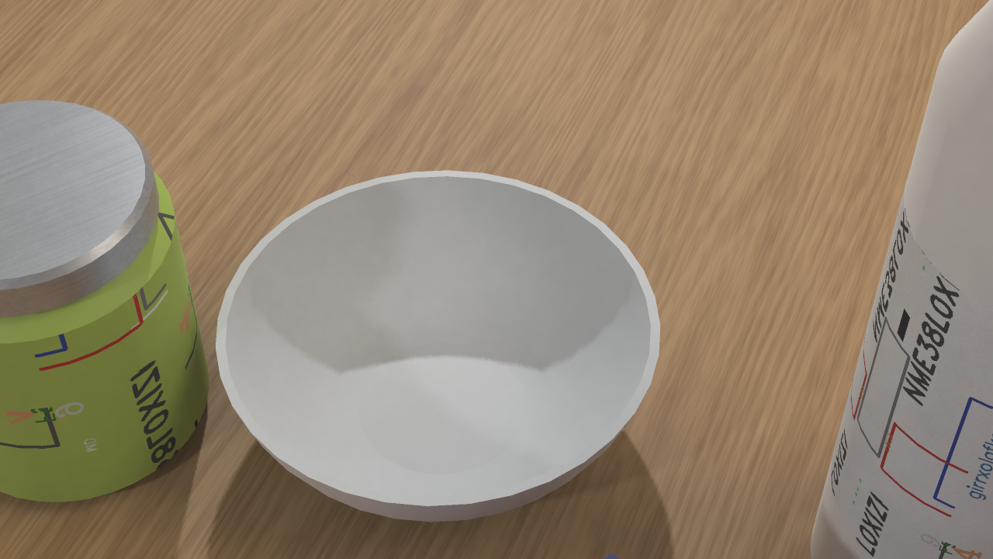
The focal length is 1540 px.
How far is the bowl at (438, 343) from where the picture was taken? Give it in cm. 53
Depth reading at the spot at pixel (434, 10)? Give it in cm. 67
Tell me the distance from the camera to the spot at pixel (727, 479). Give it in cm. 50
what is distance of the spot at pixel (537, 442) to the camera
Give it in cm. 50
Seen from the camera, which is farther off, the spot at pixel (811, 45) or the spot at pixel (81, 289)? spot at pixel (811, 45)
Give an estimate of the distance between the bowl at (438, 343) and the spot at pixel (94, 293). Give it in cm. 14
